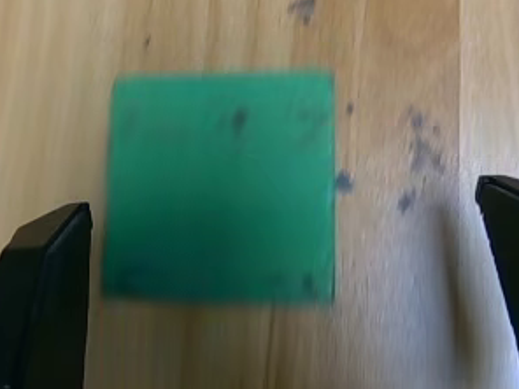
Find the true width of the green block. No need to be exact. Say it as you would aloud. fifty-one millimetres
